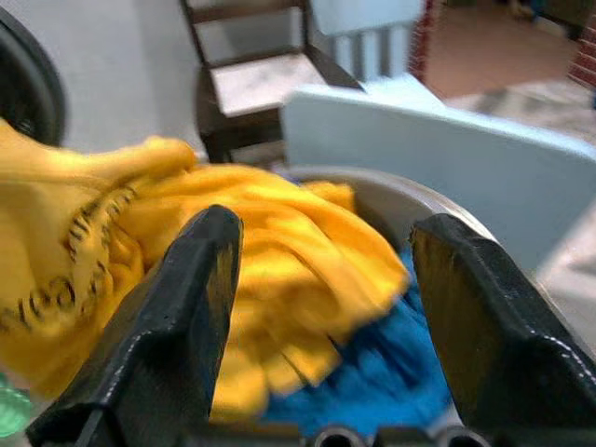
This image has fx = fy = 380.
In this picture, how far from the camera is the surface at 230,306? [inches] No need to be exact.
I'd estimate 4 in.
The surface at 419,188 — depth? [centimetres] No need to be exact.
Looks like 43 cm.
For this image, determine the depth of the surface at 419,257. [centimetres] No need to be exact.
10 cm, roughly.
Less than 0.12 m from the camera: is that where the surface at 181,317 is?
Yes.
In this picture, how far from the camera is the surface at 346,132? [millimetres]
I'd estimate 488 mm.
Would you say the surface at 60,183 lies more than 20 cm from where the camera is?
Yes.
